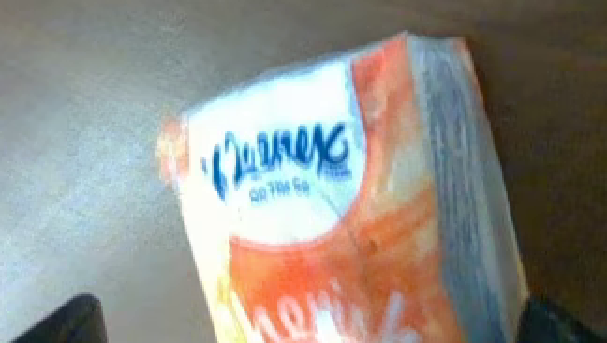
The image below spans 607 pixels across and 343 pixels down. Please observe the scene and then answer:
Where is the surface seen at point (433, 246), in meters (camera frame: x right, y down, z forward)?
(0.018, 0.010, 0.085)

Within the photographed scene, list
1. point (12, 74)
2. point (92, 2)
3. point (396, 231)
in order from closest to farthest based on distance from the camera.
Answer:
point (396, 231), point (92, 2), point (12, 74)

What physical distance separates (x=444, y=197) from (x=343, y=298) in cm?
2.0

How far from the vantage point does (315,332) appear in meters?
0.09

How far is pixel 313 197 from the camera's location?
0.288 ft

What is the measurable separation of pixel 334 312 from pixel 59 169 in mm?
118

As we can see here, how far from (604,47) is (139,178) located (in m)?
0.11

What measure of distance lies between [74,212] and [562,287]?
132mm

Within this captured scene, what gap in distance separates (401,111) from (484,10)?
0.03 meters

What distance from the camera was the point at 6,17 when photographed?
0.589 feet

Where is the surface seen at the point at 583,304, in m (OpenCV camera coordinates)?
(0.046, 0.022, 0.102)

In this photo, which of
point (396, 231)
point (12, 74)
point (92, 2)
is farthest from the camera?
point (12, 74)

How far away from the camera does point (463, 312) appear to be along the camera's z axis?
0.288ft

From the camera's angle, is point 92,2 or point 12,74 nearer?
point 92,2

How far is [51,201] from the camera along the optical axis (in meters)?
0.18

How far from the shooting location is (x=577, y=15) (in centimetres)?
9.3

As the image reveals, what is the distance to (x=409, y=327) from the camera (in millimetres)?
86

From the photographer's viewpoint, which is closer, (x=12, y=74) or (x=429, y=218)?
(x=429, y=218)

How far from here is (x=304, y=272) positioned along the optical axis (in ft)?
0.29

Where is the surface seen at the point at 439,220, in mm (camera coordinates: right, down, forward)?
(19, 7, 86)

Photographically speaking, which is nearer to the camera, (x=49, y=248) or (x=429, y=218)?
(x=429, y=218)

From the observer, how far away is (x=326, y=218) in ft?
0.29

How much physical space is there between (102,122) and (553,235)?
11.5 cm
